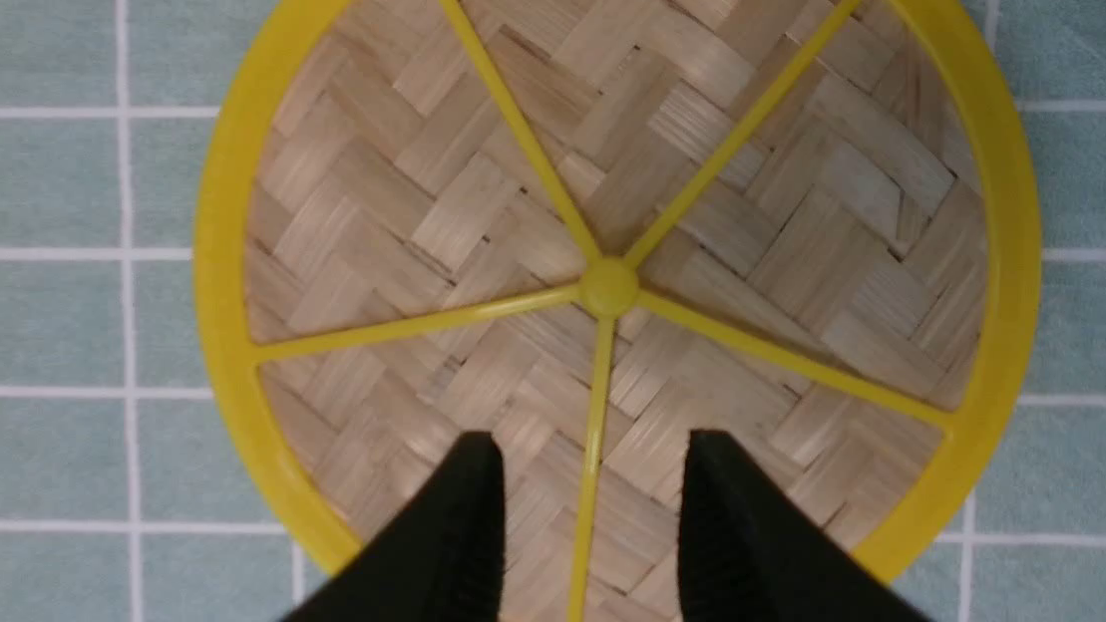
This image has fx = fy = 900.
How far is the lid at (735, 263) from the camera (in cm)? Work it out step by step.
Real size ~ 21.5 cm
Endpoints: (194, 263), (1040, 263)
Size in the image = 1040 - 194 = 846 px
Distance from the camera = focal length * real size / size in the image = 900 * 21.5 / 846 = 22.9 cm
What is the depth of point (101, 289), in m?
0.253
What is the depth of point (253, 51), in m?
0.229
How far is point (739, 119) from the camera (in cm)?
21.6
